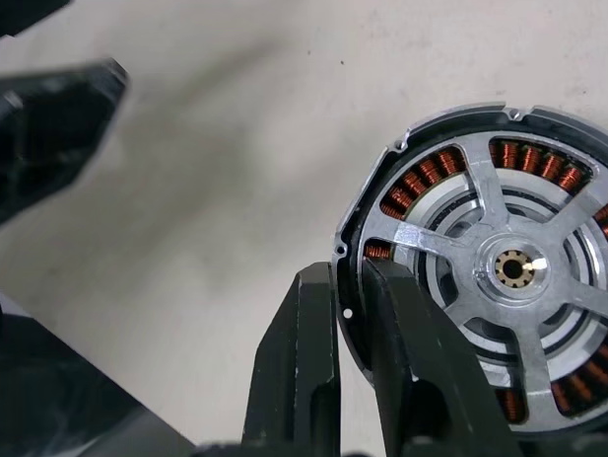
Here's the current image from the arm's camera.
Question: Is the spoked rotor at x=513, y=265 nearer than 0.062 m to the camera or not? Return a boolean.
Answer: false

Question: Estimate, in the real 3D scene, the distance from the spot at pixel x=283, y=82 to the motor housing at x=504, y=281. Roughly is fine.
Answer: 0.13 m

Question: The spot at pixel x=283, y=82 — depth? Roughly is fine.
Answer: 0.17 m

